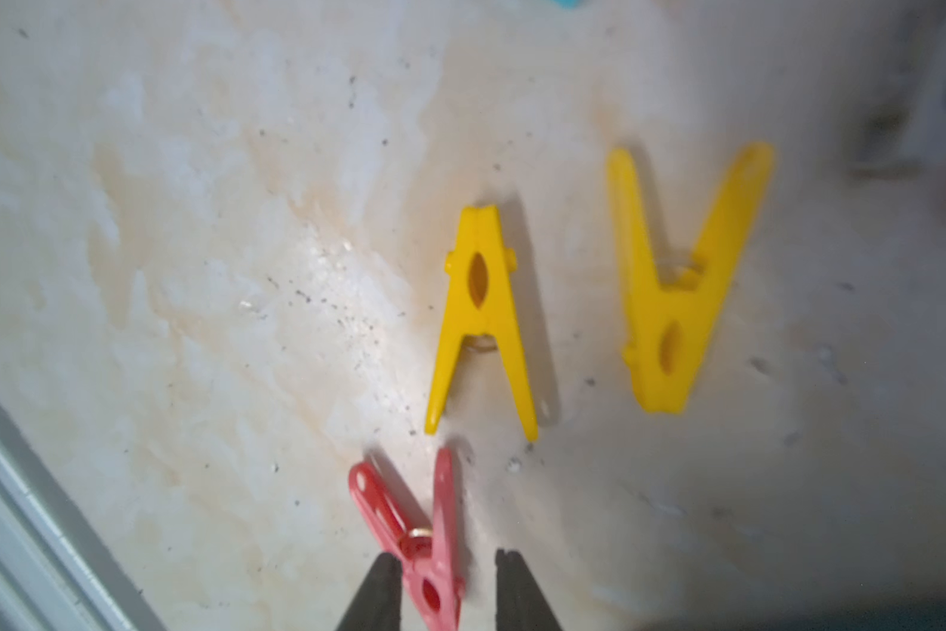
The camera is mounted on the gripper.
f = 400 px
how far ahead along the gripper direction is the red clothespin at column 421, row 546
Measure in inches. -> About 0.8 inches.
Compute the x-y correction (gripper frame, no approach) needed to point the gripper at the yellow clothespin at column 480, row 300. Measure in inches. -> Right by 0.3 inches, then up by 1.9 inches.
How far ahead of the fingertips, along the approach axis, is the yellow clothespin at column 480, row 300? Measure in inches. -> About 1.1 inches.
How far is the red clothespin at column 421, row 546 displaced sideways from the gripper fingers? Measure in inches. -> Left by 0.4 inches.
